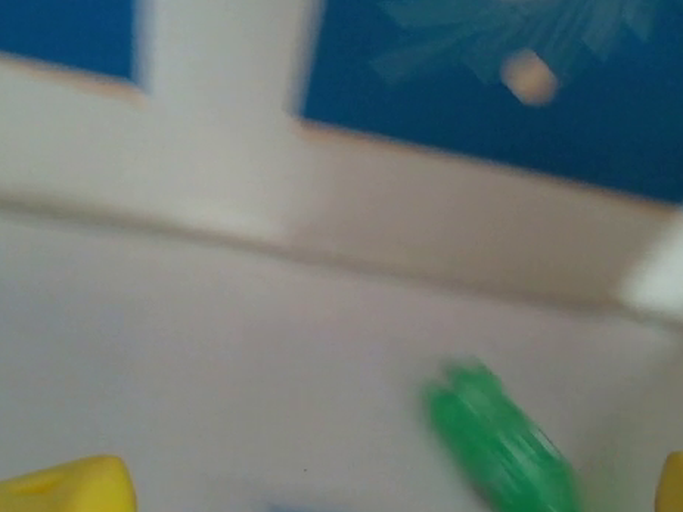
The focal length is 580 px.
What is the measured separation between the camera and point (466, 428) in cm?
41.1

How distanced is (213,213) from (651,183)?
0.424m

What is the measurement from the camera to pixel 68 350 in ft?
1.420

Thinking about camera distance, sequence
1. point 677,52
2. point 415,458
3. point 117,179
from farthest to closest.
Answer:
point 117,179
point 677,52
point 415,458

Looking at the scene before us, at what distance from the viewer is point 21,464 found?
363 millimetres

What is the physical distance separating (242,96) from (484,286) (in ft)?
1.027

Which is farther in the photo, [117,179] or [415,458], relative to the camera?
[117,179]

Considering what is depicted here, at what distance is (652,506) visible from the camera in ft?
1.153

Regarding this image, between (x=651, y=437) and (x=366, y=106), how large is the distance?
0.334m

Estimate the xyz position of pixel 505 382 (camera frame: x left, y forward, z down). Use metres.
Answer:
(-0.146, 0.505, 0.113)

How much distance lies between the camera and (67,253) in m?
0.506

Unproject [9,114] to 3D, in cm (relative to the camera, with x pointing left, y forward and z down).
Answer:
(27.8, 50.7, -11.9)

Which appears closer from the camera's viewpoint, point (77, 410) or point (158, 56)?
point (77, 410)

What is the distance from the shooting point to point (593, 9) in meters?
0.442

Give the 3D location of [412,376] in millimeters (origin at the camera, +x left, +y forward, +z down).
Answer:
(-60, 487, 103)

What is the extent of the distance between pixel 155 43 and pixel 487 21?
26.1cm

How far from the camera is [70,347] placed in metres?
0.434

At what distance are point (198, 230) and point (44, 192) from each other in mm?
140

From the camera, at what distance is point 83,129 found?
0.515m

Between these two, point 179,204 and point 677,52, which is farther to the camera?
point 179,204

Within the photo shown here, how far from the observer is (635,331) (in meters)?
0.605

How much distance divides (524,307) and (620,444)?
0.695 ft

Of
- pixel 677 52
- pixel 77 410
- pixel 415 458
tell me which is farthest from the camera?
pixel 677 52
